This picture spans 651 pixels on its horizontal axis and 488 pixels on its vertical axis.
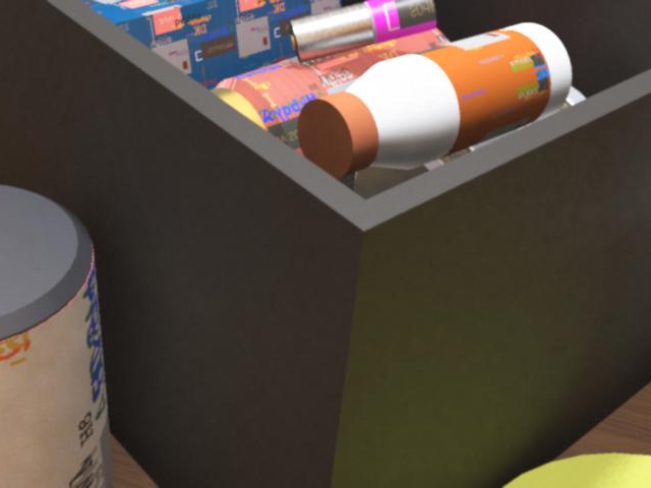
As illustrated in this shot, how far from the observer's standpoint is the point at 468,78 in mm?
367

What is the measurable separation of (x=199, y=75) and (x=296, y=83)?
2.59 inches

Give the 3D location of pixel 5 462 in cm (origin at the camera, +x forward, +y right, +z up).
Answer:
(28.4, -9.4, -6.4)

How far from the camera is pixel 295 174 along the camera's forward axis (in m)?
0.214

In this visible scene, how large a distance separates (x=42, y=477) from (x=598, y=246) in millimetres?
185

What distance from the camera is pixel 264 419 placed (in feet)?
0.872

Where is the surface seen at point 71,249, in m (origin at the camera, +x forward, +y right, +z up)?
(0.281, -0.074, -0.002)

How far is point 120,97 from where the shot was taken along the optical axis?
261 mm

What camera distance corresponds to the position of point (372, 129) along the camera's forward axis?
0.342m

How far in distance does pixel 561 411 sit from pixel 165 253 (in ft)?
0.536

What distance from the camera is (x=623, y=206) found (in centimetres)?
28.9

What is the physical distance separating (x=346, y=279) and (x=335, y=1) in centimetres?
36.3

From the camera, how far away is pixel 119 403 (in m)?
0.349

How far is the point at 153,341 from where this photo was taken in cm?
30.5

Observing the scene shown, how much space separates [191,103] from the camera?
0.235 metres

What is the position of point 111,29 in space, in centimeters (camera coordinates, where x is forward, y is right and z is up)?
(26.2, -5.8, 5.8)

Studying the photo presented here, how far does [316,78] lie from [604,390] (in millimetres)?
201
